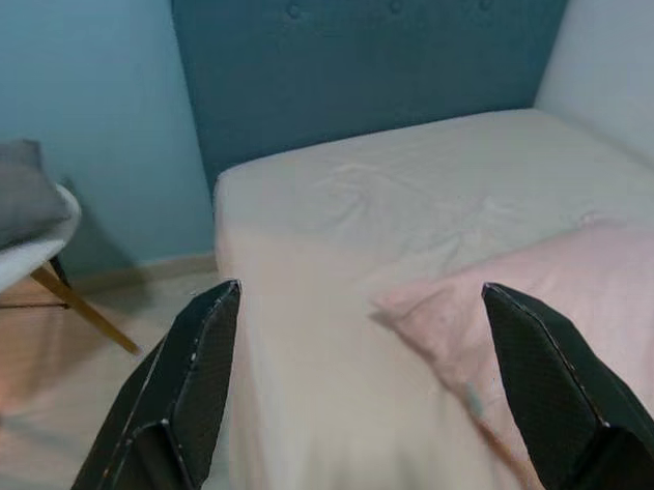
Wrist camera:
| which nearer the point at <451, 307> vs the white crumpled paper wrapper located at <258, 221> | Not in the image. |
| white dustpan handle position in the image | Not in this picture. |
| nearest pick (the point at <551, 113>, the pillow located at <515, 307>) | The pillow located at <515, 307>. |
